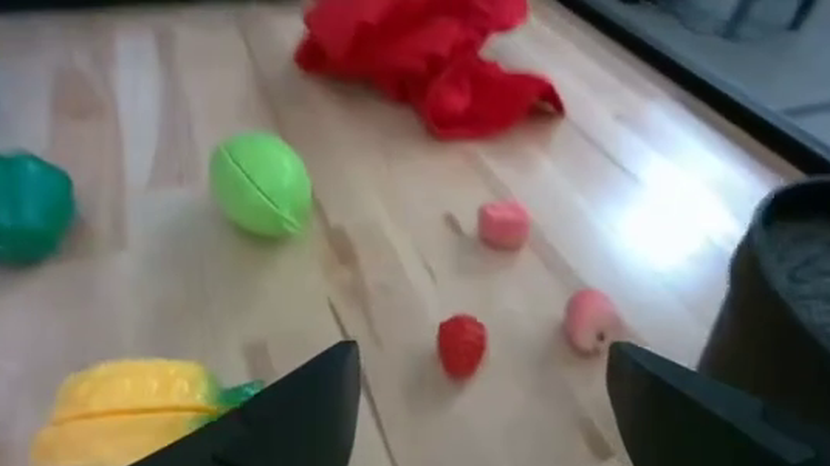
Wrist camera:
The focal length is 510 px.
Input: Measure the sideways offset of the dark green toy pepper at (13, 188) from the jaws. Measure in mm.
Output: Left 215 mm
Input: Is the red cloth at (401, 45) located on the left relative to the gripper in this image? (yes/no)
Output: Yes
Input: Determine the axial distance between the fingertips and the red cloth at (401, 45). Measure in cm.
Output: Approximately 28.5 cm
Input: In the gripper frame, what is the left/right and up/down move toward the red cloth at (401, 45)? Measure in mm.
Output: Left 44 mm, up 82 mm
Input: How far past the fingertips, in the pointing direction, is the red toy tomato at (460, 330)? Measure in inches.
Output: Approximately 4.1 in
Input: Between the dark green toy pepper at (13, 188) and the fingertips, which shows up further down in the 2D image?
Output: The fingertips
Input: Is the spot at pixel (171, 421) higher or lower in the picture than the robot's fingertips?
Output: Lower
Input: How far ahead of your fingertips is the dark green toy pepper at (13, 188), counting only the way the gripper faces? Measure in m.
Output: Approximately 0.137 m
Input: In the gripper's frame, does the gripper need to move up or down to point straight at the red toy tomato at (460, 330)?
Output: Down
